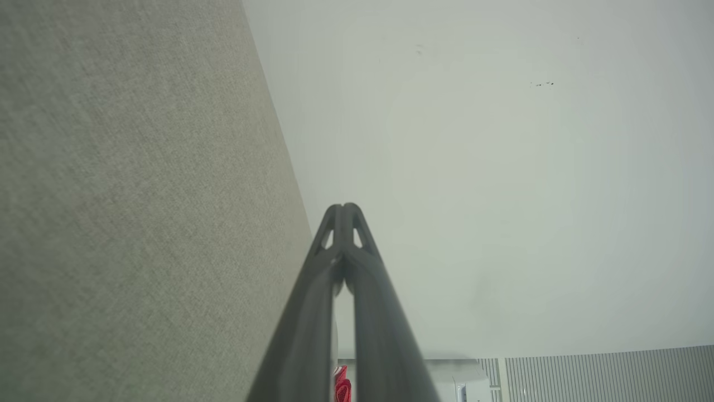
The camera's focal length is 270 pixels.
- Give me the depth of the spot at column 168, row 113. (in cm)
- 18.6 cm or so.
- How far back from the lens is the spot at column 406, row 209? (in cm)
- Somewhere near 75.1 cm.
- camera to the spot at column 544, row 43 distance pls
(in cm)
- It's roughly 51.3 cm from the lens.
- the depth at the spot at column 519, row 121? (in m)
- The depth is 0.601 m.
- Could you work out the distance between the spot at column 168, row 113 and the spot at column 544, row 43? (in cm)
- Close to 63.2 cm.
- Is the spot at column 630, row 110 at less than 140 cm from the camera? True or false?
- True.
